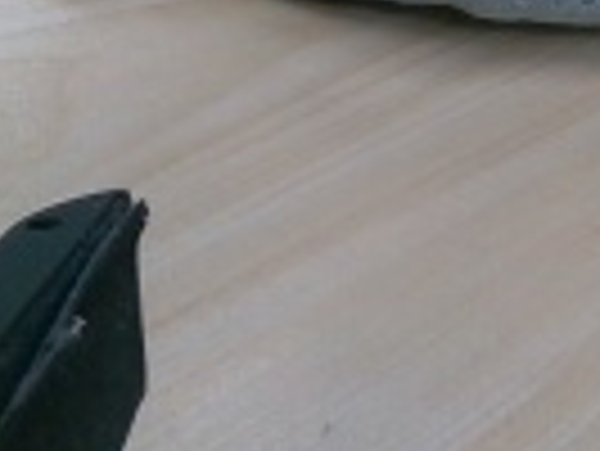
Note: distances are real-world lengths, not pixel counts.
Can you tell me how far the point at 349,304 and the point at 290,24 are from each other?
77 millimetres

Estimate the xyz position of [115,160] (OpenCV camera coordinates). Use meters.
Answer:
(-0.035, -0.013, 0.189)

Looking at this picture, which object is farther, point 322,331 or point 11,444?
point 322,331

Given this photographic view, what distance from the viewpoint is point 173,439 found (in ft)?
0.508

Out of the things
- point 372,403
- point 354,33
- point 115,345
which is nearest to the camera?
point 115,345

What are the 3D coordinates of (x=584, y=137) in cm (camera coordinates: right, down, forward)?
(6.5, -2.0, 21.9)

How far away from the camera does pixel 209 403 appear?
0.160m

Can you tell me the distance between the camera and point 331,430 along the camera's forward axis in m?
0.160

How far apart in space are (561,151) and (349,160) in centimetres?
5.0

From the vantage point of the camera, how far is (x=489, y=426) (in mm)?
166

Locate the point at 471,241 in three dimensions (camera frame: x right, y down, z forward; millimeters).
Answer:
(34, 3, 193)

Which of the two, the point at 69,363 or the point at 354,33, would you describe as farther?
the point at 354,33

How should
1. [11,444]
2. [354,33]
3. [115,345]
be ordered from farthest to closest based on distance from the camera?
[354,33], [115,345], [11,444]

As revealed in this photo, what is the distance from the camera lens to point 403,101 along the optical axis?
0.215 m

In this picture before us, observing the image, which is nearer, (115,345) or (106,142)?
(115,345)

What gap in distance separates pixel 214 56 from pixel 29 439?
0.489ft

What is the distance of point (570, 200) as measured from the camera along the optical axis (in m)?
0.204

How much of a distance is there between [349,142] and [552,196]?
45mm

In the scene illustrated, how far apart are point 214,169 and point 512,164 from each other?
64 mm

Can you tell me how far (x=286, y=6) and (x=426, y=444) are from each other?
0.112m

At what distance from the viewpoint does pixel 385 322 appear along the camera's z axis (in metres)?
0.176

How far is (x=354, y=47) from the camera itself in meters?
0.223

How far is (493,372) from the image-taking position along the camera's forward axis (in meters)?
0.174
